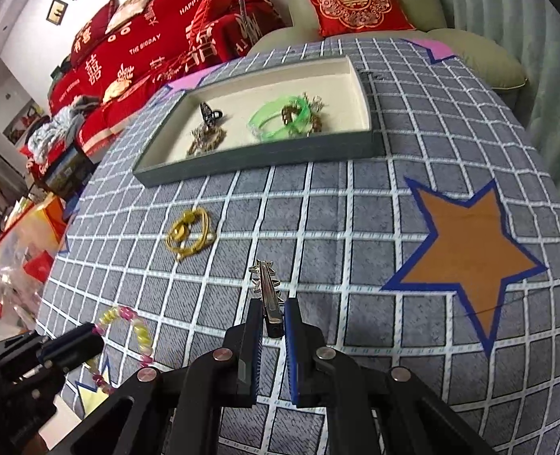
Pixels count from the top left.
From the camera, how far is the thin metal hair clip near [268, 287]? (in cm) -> 13.0 cm
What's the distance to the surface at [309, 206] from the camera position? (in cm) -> 21.3 cm
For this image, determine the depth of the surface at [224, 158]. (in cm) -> 24.7 cm
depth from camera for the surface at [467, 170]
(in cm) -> 18.6 cm
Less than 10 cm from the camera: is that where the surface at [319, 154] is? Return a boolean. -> false
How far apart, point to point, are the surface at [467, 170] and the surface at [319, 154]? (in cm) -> 15.3 cm
